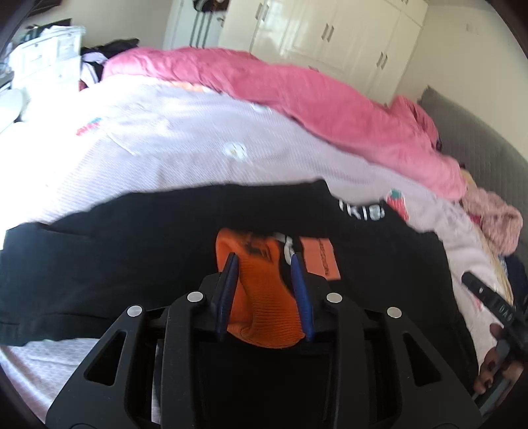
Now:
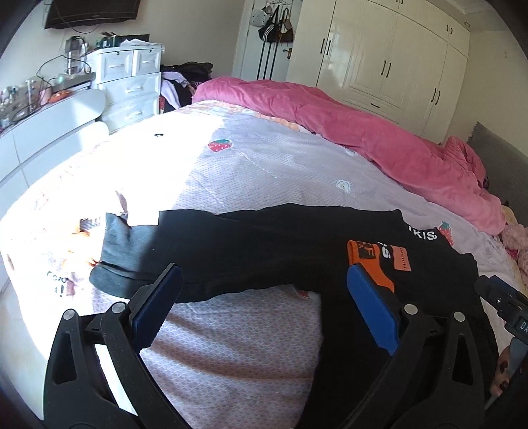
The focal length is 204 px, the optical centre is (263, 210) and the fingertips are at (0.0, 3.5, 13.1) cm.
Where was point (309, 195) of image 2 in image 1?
[172, 172]
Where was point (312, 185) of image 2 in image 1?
[183, 157]
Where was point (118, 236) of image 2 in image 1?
out of view
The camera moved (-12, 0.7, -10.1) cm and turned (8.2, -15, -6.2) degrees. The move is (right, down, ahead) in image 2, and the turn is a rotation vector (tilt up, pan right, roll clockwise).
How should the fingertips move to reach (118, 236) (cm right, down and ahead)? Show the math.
Same point in image 1: out of view, so can't triangulate
Estimated depth ~ 18.6 cm
Right of the camera ~ -16.3 cm
Down from the camera ~ 2.9 cm
From the fingertips = (right, down, depth) - fingertips = (-16.3, 2.9, 18.6) - (0.0, 3.5, 13.1) = (-16.3, -0.6, 5.5) cm
Between the fingers? no
